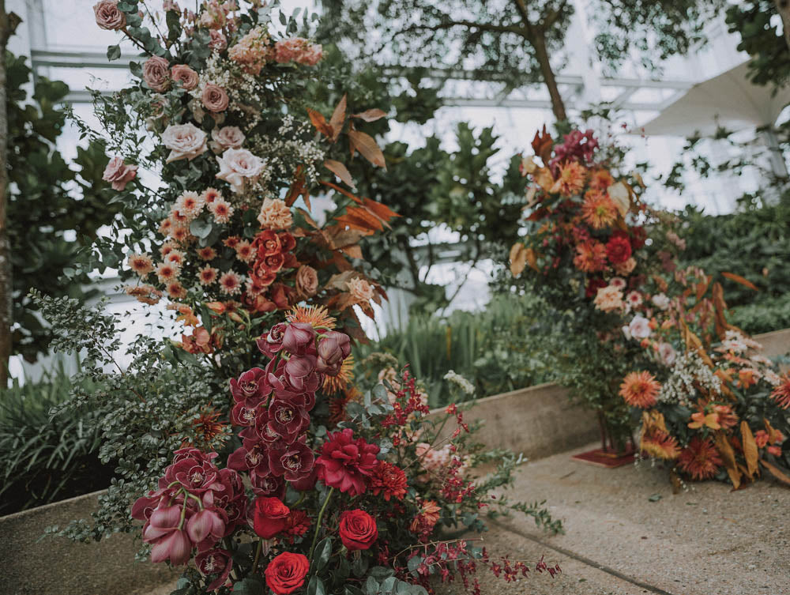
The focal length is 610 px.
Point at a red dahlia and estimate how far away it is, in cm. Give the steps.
Pixel: (347, 462)
Opposite edges: (340, 431), (354, 495)
Apparent size = sqrt((354 - 340)**2 + (495 - 431)**2) = 66 px
True size ~ 11.7 cm
Depth = focal length * true size / apparent size = 610 * 11.7 / 66 = 108.1 cm
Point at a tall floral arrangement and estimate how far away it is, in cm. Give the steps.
Pixel: (588, 262)
Opposite edges: (574, 132), (610, 447)
Apparent size = sqrt((610 - 574)**2 + (447 - 132)**2) = 317 px
True size ~ 95.1 cm
Depth = focal length * true size / apparent size = 610 * 95.1 / 317 = 183.0 cm
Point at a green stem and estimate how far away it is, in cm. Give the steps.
Pixel: (319, 523)
Opposite edges: (310, 562), (330, 487)
Apparent size = sqrt((330 - 310)**2 + (562 - 487)**2) = 78 px
True size ~ 13.8 cm
Depth = focal length * true size / apparent size = 610 * 13.8 / 78 = 107.9 cm
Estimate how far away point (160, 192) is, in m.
1.425
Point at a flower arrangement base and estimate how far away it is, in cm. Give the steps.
Pixel: (607, 457)
Opposite edges: (571, 457), (633, 456)
Apparent size = sqrt((633 - 571)**2 + (457 - 456)**2) = 62 px
True size ~ 20.2 cm
Depth = focal length * true size / apparent size = 610 * 20.2 / 62 = 198.7 cm
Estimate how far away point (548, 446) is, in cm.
215.1
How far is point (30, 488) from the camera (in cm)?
144.7
